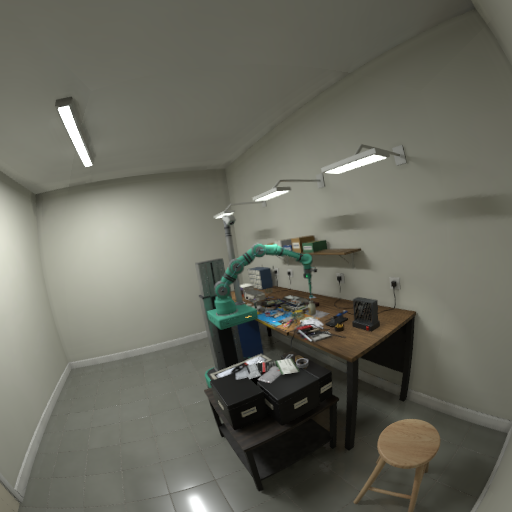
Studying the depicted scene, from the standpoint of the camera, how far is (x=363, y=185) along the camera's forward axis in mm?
1572

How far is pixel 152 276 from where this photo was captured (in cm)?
314.8

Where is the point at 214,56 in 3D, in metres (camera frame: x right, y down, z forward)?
(-0.247, -1.187, 1.097)

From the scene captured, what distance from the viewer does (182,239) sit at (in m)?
3.35

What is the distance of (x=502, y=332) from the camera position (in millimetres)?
798

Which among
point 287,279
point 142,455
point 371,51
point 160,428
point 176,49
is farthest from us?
point 287,279

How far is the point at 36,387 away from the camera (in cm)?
144.3

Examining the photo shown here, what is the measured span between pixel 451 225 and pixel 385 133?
0.72 meters

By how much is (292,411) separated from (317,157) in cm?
186.2

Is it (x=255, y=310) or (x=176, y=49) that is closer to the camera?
(x=176, y=49)

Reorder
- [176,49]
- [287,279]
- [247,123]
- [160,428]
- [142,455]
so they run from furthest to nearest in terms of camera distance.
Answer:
[287,279] → [247,123] → [160,428] → [142,455] → [176,49]

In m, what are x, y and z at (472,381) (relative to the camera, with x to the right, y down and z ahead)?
(1.350, 0.783, 0.946)

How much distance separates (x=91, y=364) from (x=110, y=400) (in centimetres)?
114.6

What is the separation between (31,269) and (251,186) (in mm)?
2994

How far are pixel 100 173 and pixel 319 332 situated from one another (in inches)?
118.10

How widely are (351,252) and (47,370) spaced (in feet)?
10.84

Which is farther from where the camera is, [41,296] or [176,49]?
[41,296]

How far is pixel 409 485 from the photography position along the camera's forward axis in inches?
27.14

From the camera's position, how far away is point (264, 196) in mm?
1696

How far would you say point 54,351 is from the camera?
2.17 m

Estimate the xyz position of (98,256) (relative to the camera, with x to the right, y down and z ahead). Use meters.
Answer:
(-2.105, 0.007, 2.794)

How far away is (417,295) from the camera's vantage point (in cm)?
132.7

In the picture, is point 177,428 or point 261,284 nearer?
point 177,428
